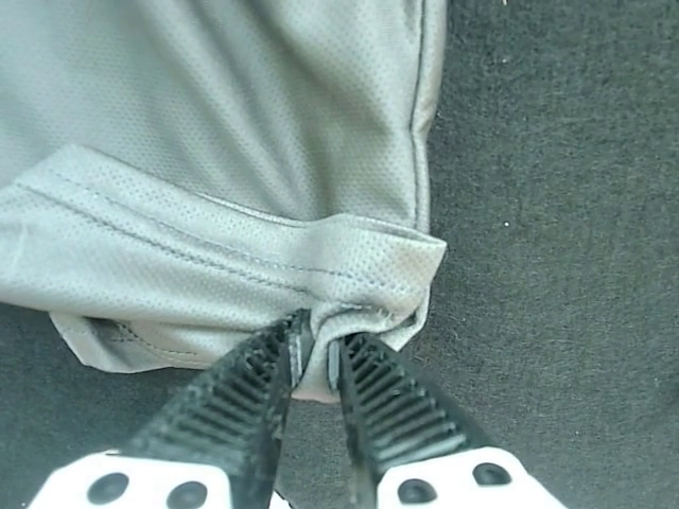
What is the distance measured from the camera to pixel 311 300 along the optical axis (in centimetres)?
14.0

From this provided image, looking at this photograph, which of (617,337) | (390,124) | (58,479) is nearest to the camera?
(58,479)

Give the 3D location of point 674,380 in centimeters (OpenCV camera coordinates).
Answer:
(12.8, 5.0, 18.2)

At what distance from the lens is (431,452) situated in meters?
0.084

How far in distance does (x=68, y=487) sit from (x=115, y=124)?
10.7cm

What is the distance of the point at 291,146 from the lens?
14.3cm

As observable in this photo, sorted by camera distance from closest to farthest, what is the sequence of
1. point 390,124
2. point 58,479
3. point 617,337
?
point 58,479
point 390,124
point 617,337

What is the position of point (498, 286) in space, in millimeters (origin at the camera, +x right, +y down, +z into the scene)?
(56, 13, 166)

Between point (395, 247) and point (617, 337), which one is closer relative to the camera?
point (395, 247)

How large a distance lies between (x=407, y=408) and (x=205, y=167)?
0.094 meters

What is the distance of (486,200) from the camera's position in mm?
153

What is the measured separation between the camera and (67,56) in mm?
139

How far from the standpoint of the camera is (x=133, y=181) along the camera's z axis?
0.482ft

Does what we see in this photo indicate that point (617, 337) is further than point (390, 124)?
Yes

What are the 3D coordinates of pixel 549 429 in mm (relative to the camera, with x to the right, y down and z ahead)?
(85, 72, 191)

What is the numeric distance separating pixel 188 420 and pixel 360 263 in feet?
0.203

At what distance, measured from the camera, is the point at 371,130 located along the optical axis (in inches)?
5.26

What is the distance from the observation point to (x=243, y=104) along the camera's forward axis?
140 mm

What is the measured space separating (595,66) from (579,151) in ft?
0.080

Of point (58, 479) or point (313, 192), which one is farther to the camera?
point (313, 192)

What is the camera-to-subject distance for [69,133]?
14.7cm

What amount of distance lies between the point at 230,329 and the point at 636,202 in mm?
134

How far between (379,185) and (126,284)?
8.0 centimetres
